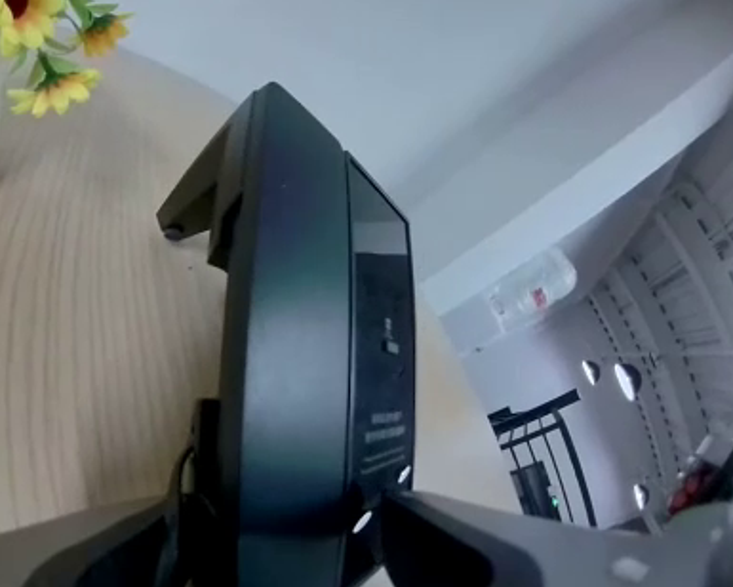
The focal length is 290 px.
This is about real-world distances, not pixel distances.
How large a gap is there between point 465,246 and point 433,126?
30.3 centimetres

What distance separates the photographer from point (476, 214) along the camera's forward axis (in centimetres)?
79.7

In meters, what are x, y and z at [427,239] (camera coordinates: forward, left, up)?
(0.848, -0.170, 0.151)

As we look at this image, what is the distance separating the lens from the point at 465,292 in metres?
1.08

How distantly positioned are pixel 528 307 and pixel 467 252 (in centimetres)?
71.2

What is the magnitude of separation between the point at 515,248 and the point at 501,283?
0.45 meters

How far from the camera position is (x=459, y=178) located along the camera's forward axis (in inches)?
32.59

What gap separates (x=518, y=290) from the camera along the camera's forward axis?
1.32m

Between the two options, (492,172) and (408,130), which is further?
(492,172)

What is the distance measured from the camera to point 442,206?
841mm

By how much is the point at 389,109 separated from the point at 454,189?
1.041 ft

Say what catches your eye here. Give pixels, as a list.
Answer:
- telephone (309, 351)

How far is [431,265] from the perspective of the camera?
0.83m

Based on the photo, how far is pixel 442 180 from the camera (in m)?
0.84

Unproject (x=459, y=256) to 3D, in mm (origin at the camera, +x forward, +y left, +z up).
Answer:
(803, -246, 100)

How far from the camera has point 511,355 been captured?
4698 mm
